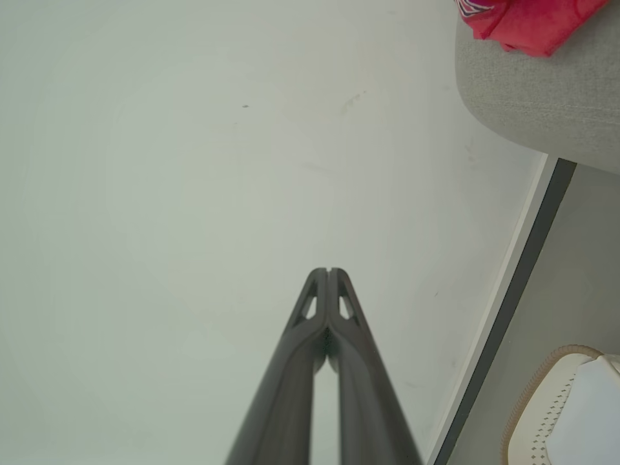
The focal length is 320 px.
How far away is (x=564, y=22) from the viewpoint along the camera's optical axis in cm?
16.7

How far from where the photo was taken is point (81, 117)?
1.714 feet

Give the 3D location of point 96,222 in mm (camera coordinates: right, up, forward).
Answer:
(-388, 17, 588)

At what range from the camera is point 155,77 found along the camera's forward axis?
50.3 centimetres

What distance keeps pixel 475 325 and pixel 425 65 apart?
1.806 feet

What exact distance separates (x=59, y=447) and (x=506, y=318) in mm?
1221

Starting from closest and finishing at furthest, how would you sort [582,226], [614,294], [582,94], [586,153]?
[582,94] → [586,153] → [614,294] → [582,226]

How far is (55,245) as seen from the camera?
0.604m

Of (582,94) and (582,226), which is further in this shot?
(582,226)

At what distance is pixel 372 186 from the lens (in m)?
0.566

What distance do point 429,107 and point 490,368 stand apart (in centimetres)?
64.3

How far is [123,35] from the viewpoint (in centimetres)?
48.1

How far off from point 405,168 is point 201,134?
1.142 ft

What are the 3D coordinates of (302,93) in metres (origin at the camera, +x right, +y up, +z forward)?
(-0.013, 0.217, 0.511)

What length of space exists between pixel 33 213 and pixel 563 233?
98.3cm

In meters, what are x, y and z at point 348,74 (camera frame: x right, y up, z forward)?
(0.058, 0.244, 0.500)

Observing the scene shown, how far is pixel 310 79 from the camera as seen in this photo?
1.652 feet

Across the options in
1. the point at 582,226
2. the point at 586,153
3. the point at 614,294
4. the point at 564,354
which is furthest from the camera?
the point at 582,226

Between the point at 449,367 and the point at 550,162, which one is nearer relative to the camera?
the point at 550,162

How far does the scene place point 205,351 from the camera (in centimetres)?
70.4

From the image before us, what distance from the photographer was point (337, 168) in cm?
55.4

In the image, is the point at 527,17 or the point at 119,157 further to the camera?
the point at 119,157

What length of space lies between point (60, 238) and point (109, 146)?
0.211 meters
